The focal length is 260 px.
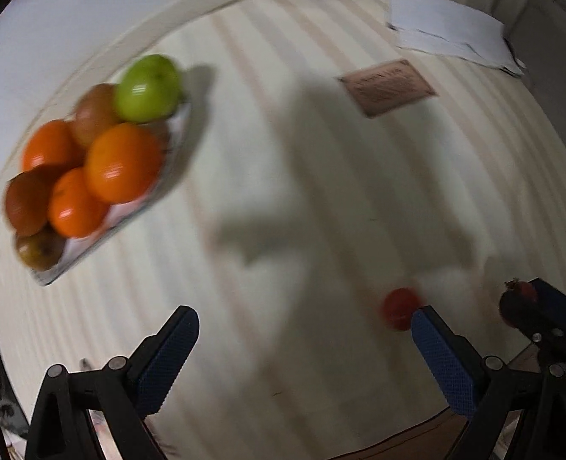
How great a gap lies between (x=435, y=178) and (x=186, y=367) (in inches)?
9.21

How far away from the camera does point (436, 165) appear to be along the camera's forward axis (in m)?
0.160

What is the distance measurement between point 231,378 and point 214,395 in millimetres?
24

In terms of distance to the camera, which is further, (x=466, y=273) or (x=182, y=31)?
(x=182, y=31)

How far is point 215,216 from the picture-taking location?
0.601 ft

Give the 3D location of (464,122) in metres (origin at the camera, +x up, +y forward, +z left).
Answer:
(0.089, 0.160, -0.146)

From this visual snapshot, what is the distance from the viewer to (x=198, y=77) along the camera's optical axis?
8.28 inches

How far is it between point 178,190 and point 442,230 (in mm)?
198

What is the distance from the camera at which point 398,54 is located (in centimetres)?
17.9

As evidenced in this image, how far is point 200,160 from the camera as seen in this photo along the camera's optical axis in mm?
193

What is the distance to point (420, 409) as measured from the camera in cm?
13.5

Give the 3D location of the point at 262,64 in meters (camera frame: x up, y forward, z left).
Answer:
(0.149, 0.199, 0.021)

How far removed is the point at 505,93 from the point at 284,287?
27.5 centimetres

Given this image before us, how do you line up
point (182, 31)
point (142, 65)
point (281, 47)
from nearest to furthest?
point (142, 65), point (281, 47), point (182, 31)

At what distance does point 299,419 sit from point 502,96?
1.092 feet

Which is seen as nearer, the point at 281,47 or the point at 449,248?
the point at 449,248

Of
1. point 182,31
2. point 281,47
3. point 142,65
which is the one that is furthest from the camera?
point 182,31

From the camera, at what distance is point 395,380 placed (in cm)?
14.3

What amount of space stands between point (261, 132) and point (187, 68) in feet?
0.420

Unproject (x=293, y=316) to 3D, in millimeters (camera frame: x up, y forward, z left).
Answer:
(-56, 163, -7)

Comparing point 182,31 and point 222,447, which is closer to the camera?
point 222,447

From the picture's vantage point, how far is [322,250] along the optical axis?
166 mm

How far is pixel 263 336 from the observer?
0.164 meters
